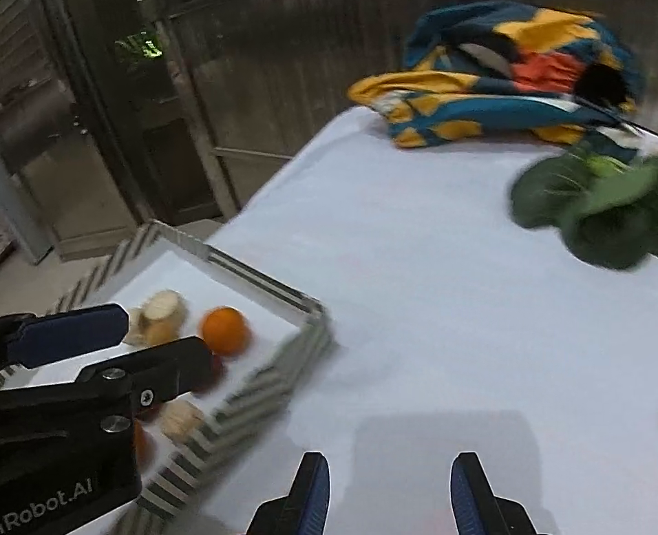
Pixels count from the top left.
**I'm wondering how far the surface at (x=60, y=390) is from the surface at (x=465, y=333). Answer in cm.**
About 21.8 cm apart.

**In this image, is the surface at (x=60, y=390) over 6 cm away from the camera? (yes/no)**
Yes

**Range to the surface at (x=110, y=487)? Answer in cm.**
About 7.2 cm from the camera.

